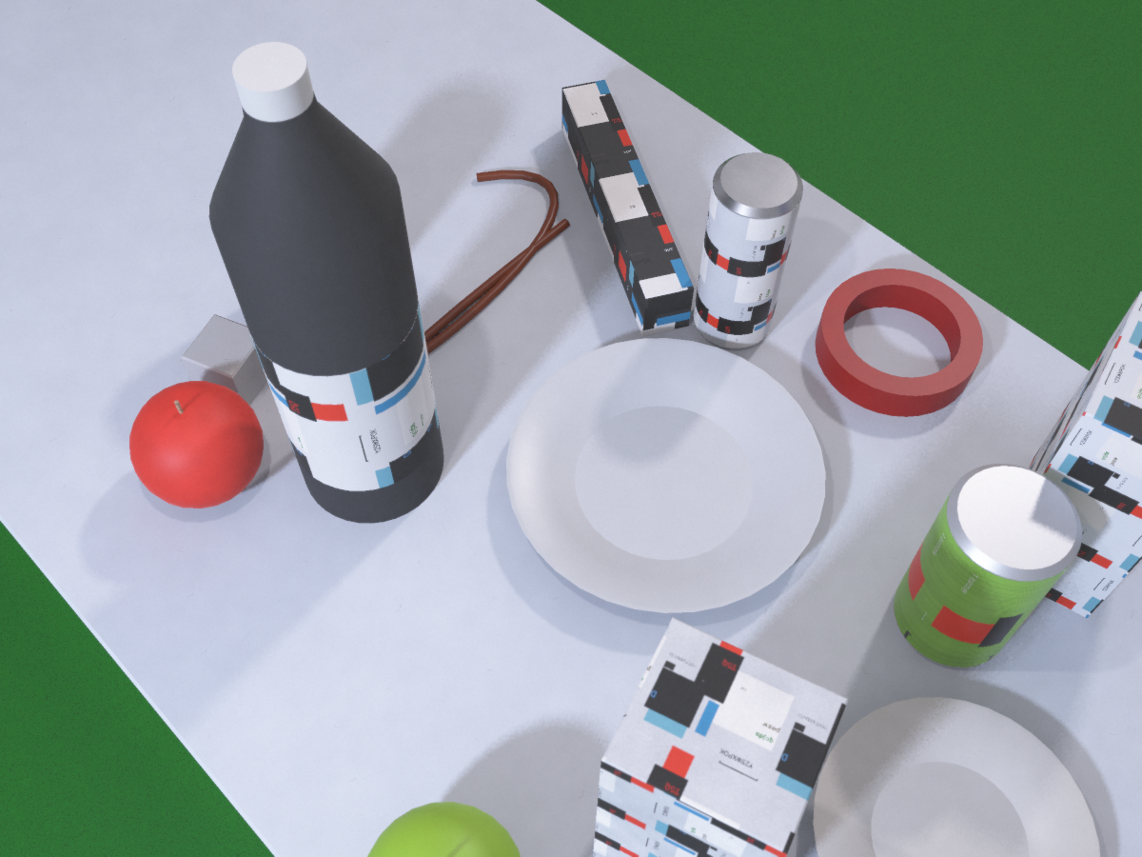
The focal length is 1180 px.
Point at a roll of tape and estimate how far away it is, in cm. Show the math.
Position in the image: (912, 299)
Edges: (821, 317), (975, 368)
Apparent size = √((975 - 821)² + (368 - 317)²) = 162 px
Actual size ≈ 10.2 cm
Distance = focal length · actual size / apparent size = 1180 · 10.2 / 162 = 74.3 cm
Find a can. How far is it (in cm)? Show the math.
Position in the image: (986, 564)
Edges: (932, 524), (1034, 607)
Apparent size = √((1034 - 932)² + (607 - 524)²) = 132 px
Actual size ≈ 6.4 cm
Distance = focal length · actual size / apparent size = 1180 · 6.4 / 132 = 57.2 cm
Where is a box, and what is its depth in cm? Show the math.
Position in the image: (626, 209)
Edges: (596, 218), (654, 195)
Apparent size = √((654 - 596)² + (218 - 195)²) = 62 px
Actual size ≈ 4.6 cm
Distance = focal length · actual size / apparent size = 1180 · 4.6 / 62 = 87.5 cm
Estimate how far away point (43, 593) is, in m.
1.643
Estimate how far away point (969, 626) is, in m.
0.619
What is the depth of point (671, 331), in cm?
79.7
